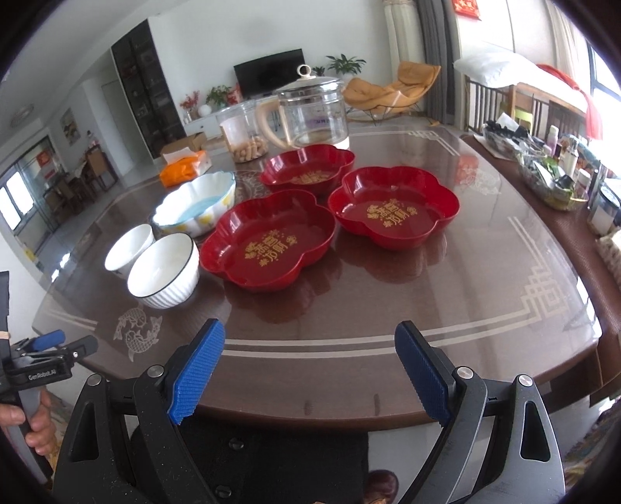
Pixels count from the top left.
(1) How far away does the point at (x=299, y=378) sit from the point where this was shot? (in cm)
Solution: The depth is 20.1 cm.
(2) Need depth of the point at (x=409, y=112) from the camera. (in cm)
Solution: I'd estimate 213.2 cm.
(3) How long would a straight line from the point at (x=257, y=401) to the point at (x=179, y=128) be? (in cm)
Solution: Looks like 357.6 cm.
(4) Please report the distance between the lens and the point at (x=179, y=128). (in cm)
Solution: It's about 265.2 cm away.
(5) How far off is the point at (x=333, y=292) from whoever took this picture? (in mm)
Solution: Close to 261 mm.
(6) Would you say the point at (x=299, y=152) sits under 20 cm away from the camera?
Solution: no
